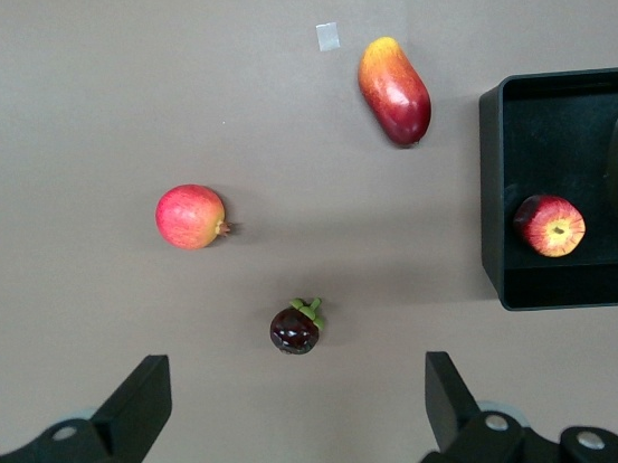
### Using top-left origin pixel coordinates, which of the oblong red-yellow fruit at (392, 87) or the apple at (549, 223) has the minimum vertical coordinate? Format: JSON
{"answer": "the oblong red-yellow fruit"}

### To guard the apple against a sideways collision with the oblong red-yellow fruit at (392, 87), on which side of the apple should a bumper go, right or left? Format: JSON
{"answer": "left"}

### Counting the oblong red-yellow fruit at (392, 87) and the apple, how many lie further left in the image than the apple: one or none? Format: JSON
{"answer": "one"}

